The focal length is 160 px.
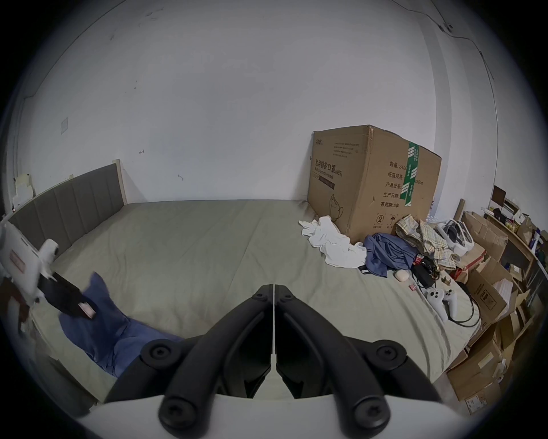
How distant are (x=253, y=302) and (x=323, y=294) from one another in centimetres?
40.7

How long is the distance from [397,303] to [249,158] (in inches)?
43.06

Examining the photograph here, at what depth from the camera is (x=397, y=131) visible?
0.981 meters

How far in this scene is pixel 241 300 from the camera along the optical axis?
15.48 inches

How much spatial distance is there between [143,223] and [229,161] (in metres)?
0.672

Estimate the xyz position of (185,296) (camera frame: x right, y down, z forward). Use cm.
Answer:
(-24.6, 21.2, 37.8)

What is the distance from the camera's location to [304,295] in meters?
0.421

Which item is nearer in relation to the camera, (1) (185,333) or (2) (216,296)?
(1) (185,333)

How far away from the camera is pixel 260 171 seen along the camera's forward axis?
42.62 inches

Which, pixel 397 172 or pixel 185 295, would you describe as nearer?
pixel 185 295

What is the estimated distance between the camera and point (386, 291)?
0.415 meters

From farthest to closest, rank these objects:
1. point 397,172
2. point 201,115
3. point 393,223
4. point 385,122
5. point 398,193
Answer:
point 385,122 > point 201,115 > point 393,223 > point 398,193 > point 397,172

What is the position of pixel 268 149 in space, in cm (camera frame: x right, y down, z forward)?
(-3.8, -46.8, 102.1)

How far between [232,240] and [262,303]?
0.590 meters

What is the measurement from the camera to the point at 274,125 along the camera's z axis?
3.112ft

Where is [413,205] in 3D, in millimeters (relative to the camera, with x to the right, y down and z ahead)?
(662, -67, 584)

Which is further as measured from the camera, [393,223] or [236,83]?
[236,83]

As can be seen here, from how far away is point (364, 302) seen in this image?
1.276ft

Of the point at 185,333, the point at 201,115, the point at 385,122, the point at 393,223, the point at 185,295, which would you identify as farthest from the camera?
the point at 385,122

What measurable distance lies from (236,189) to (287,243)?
64.3cm

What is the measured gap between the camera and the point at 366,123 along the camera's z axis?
3.149 ft

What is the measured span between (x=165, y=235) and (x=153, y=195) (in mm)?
660

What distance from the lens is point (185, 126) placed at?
877mm
